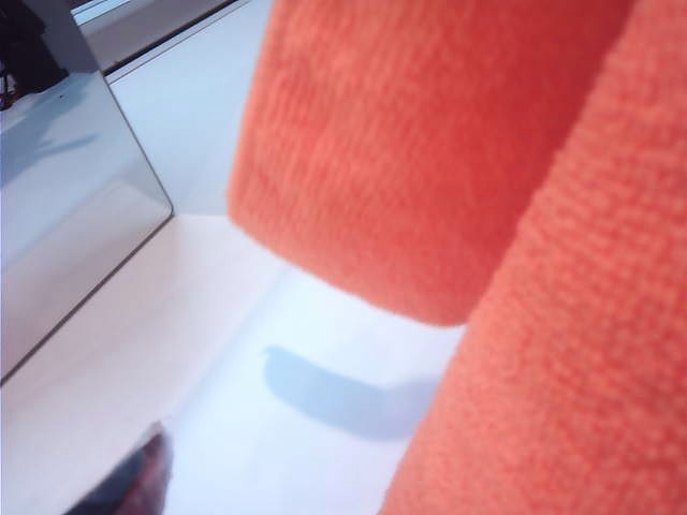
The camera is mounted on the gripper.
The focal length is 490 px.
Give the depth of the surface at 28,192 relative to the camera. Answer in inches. approximately 9.6 in
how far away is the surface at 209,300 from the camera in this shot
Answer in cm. approximately 28.7 cm
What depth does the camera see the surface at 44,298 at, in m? approximately 0.268 m
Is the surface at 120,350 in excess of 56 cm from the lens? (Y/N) N
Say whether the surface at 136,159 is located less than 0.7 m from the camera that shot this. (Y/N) Y
